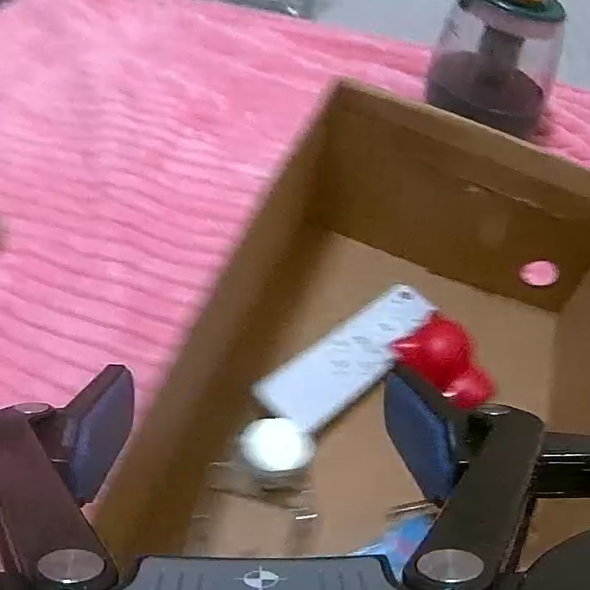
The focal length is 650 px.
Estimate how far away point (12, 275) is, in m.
0.445
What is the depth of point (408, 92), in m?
0.674
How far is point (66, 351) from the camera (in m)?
0.403
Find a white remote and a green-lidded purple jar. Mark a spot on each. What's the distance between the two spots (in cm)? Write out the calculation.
White remote: pixel (340, 362), depth: about 38.8 cm
Green-lidded purple jar: pixel (500, 55), depth: about 56.6 cm
Offset across the image: about 30.0 cm
Depth offset = 56.6 - 38.8 = 17.8 cm
Straight-line distance = sqrt(offset across the image^2 + depth offset^2) = sqrt(30.0^2 + 17.8^2) = 34.9 cm
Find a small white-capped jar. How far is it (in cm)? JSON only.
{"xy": [275, 449], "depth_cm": 32.1}
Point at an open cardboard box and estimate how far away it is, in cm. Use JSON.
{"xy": [470, 163], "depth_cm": 40.1}
